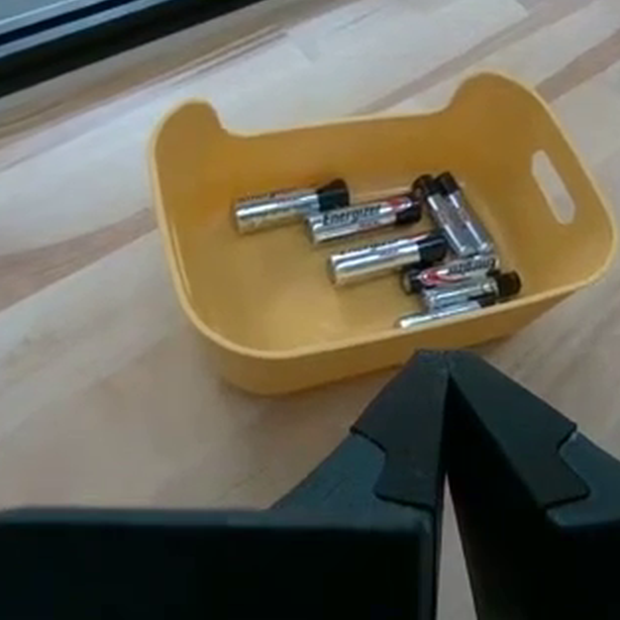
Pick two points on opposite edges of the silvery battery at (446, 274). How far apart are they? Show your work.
Physical span: about 4.1 cm
Opposite edges: (402, 283), (497, 264)
Apparent span = sqrt((497 - 402)^2 + (283 - 264)^2) = 97 px
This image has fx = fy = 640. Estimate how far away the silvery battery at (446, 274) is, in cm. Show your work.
Distance from the camera = focal length * physical span / apparent span = 640 * 4.1 / 97 = 27.1 cm
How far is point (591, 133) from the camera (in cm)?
34.0
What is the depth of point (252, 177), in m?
0.257
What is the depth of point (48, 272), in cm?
23.9
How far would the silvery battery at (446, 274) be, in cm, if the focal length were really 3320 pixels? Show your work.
Distance from the camera = focal length * physical span / apparent span = 3320 * 4.1 / 97 = 140.3 cm
